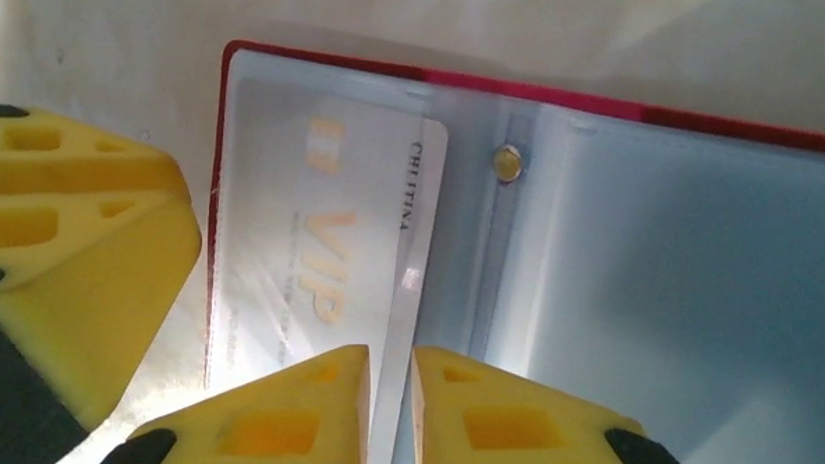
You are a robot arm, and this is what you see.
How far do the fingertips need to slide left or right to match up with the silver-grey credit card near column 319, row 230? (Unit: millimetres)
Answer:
Left by 18 mm
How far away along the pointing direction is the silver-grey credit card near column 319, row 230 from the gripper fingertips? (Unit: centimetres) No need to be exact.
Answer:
5 cm
